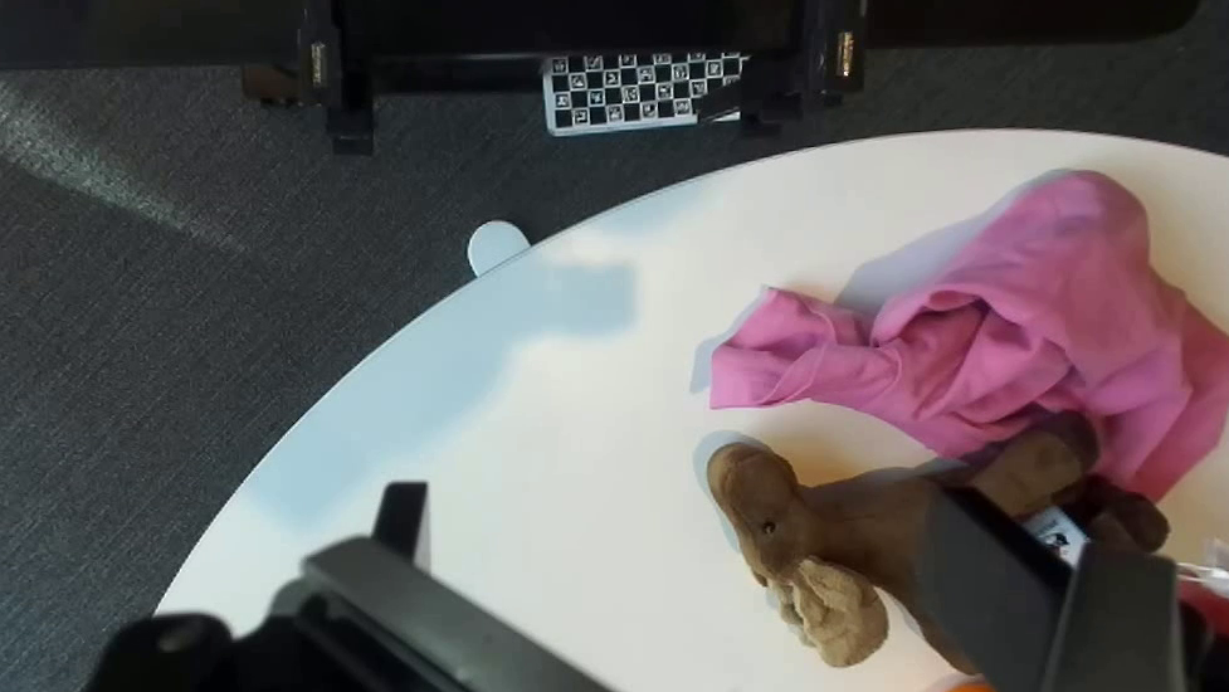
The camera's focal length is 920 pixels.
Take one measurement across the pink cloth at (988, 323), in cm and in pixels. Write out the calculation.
Real span ≈ 12.9 cm
Endpoints: (962, 453), (1014, 201)
Span in the image = √((1014 − 962)² + (453 − 201)²) = 257 px
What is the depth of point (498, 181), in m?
1.241
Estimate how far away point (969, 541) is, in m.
0.147
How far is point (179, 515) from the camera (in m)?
1.329
